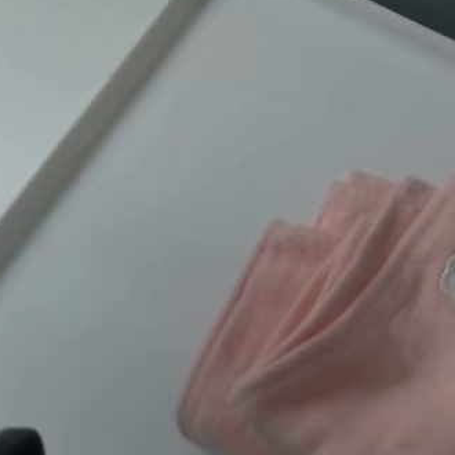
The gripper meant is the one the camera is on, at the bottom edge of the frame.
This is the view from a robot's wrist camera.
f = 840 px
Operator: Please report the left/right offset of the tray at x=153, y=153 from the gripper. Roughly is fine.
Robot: My estimate is 4 in to the left.
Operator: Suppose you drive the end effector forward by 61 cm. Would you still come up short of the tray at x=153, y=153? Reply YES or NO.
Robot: NO
